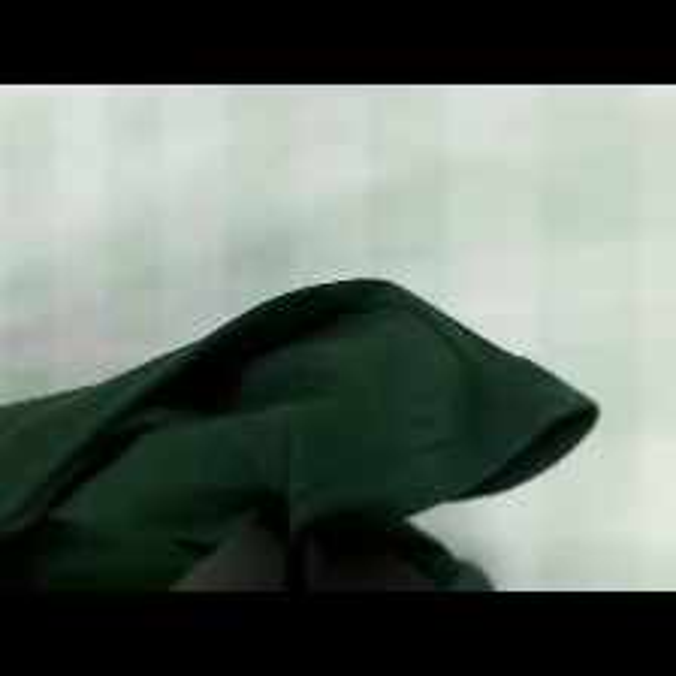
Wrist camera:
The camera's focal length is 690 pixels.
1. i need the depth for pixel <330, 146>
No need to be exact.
35 cm.
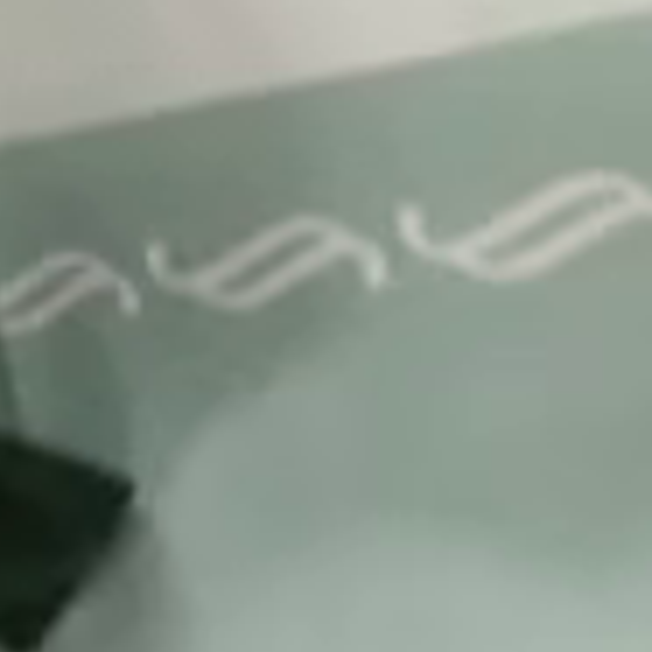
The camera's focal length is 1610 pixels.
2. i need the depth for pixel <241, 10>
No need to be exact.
20 cm.
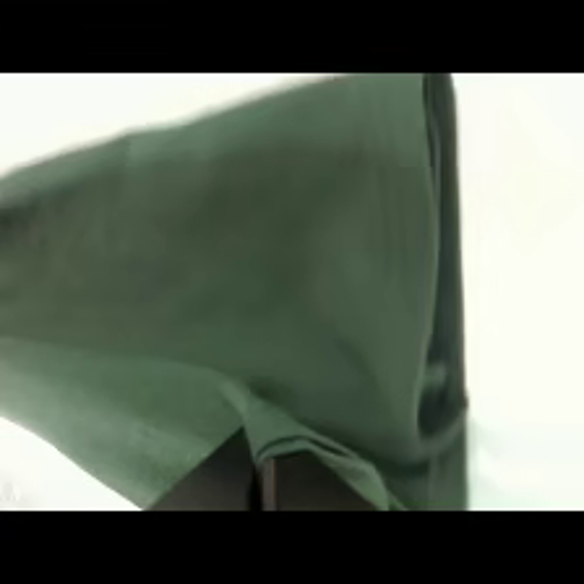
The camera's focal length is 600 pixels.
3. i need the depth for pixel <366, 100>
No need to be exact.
21 cm.
